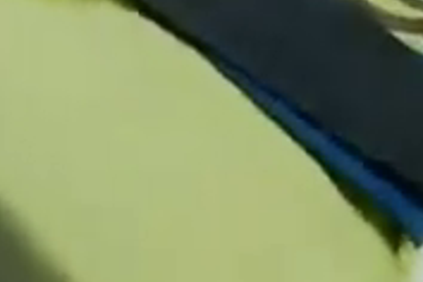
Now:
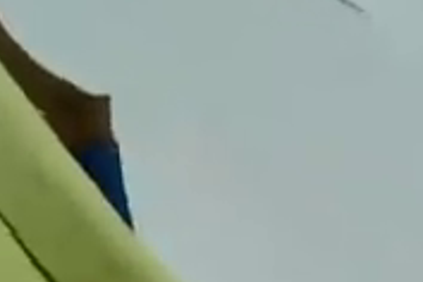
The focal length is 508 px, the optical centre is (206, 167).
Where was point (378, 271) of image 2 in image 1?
out of view
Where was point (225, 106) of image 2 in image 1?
out of view
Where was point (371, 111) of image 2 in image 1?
out of view
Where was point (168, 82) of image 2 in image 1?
out of view
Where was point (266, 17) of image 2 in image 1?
out of view
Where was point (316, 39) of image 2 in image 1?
out of view
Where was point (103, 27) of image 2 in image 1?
out of view
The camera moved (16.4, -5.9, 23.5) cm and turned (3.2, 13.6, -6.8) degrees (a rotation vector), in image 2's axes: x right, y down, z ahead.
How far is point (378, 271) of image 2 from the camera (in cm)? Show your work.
In image 1: out of view, so can't triangulate
Depth ≈ 17.0 cm
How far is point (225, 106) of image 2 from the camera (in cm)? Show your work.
In image 1: out of view, so can't triangulate
Depth ≈ 19.9 cm
